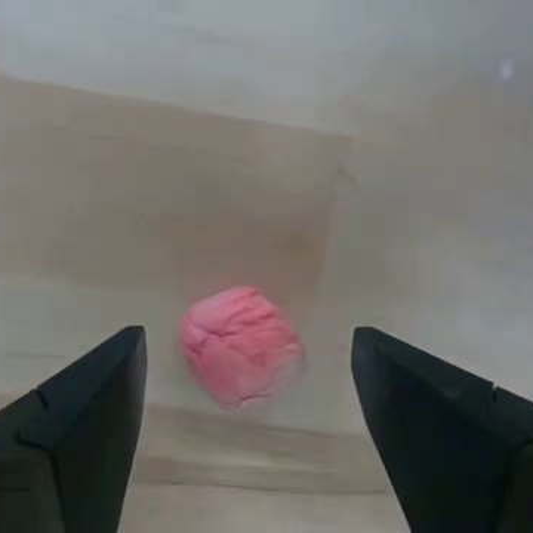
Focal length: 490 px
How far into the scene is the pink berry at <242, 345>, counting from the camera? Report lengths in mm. 95mm
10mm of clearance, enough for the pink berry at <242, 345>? no
